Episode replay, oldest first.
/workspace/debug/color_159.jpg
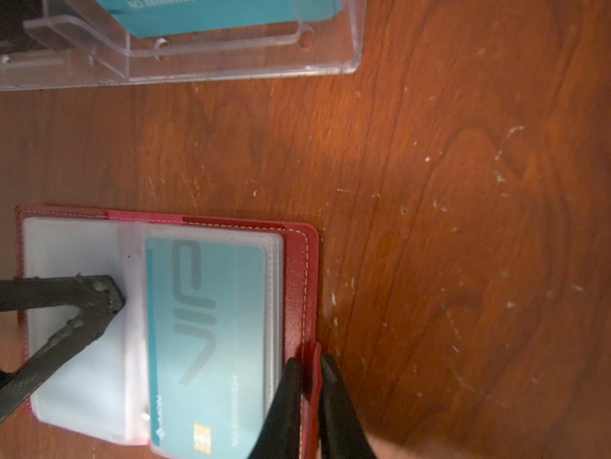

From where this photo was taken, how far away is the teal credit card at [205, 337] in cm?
Approximately 10.3 centimetres
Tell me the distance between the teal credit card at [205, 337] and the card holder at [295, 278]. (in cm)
Approximately 4.3 centimetres
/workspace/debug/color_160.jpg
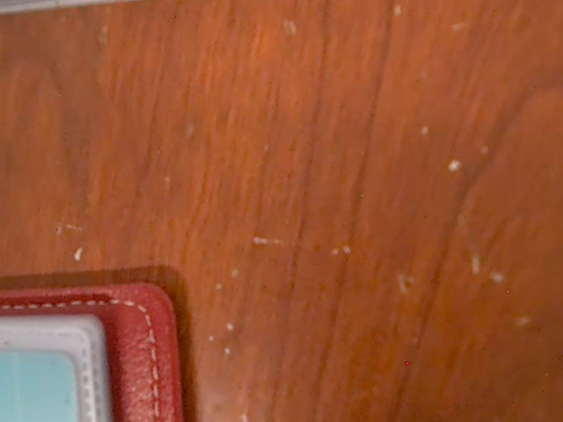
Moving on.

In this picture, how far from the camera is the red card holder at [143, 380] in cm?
Approximately 9.0 centimetres
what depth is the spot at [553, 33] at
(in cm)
Approximately 8.5 centimetres
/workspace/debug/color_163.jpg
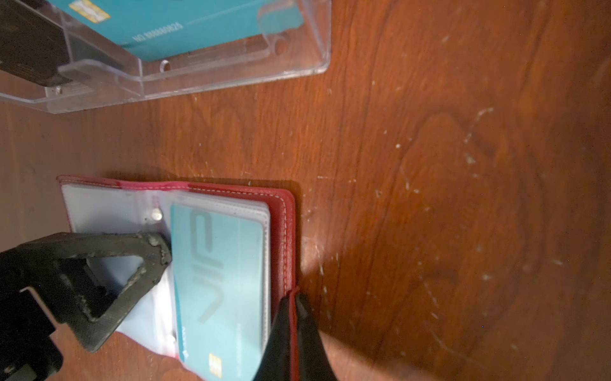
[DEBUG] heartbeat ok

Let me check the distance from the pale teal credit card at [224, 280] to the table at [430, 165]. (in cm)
Approximately 9.5 centimetres
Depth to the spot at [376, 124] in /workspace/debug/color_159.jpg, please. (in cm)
Approximately 8.6 centimetres
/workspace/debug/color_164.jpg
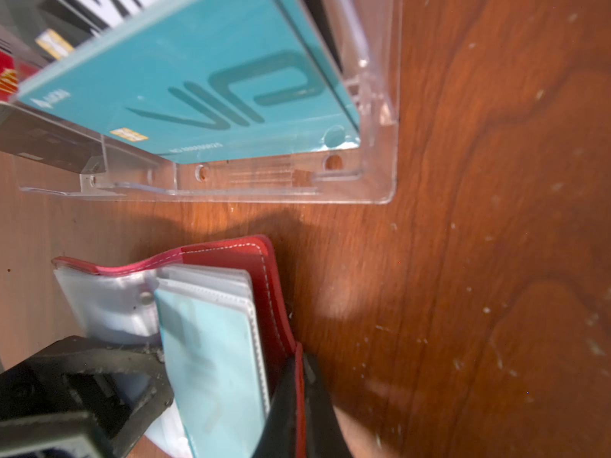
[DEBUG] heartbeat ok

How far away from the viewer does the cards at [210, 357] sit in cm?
Approximately 9.6 centimetres
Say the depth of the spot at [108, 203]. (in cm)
Approximately 15.6 centimetres
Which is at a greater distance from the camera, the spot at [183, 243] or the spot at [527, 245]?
The spot at [183, 243]
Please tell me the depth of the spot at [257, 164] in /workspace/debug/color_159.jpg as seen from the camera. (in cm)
Approximately 10.0 centimetres
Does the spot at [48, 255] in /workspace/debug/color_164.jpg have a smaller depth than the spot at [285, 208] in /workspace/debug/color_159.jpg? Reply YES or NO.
NO
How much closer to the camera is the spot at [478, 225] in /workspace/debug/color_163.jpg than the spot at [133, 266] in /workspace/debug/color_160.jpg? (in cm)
2.5 centimetres
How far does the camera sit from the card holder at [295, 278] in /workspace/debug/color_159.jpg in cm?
Approximately 9.7 centimetres
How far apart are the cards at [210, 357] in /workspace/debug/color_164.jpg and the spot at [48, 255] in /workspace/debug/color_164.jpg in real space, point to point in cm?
Approximately 21.4 centimetres
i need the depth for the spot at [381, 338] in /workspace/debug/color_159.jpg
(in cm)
Approximately 9.2 centimetres
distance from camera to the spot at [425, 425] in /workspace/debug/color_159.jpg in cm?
Approximately 9.0 centimetres
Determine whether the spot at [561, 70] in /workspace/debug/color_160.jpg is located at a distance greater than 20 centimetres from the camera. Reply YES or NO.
NO
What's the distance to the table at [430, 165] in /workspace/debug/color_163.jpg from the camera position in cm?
Approximately 7.2 centimetres
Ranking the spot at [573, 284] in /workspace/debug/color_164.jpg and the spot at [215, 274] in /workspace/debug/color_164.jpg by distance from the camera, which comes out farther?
The spot at [215, 274] in /workspace/debug/color_164.jpg
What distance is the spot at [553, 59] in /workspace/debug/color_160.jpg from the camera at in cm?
Approximately 8.5 centimetres
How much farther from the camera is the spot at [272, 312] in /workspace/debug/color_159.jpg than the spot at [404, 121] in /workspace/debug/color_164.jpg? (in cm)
2.1 centimetres
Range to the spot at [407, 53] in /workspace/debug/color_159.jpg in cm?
Approximately 8.2 centimetres
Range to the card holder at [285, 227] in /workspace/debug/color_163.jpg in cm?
Approximately 9.2 centimetres
